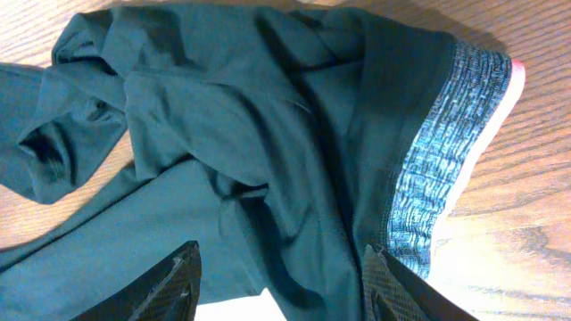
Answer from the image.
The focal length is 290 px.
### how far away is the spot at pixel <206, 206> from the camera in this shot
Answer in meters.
About 0.250m from the camera.

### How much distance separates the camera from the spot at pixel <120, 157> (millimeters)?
That's 283mm.

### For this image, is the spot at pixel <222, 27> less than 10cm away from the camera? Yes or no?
no

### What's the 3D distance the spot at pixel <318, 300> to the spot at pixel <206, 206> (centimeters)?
The distance is about 11.8cm.

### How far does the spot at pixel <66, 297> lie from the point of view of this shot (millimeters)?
Close to 325mm.

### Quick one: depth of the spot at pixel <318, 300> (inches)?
8.3in.

